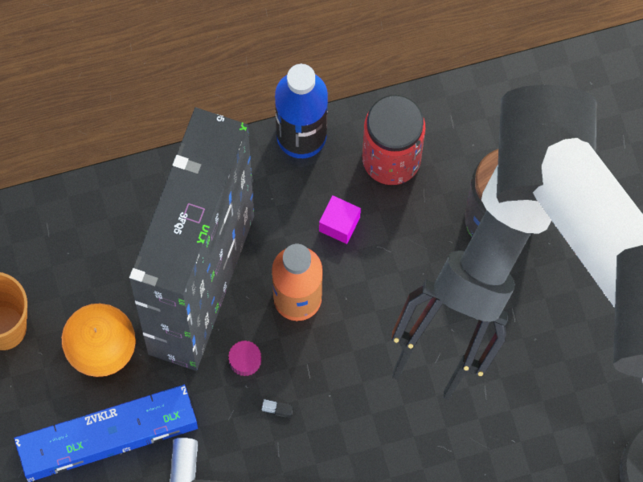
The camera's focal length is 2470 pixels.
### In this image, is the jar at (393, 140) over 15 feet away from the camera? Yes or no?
No

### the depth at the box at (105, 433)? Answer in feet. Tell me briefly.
Estimated at 8.8 feet.

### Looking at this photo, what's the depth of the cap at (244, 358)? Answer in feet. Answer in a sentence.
I'd estimate 9.0 feet.

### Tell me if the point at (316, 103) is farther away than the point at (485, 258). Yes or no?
Yes

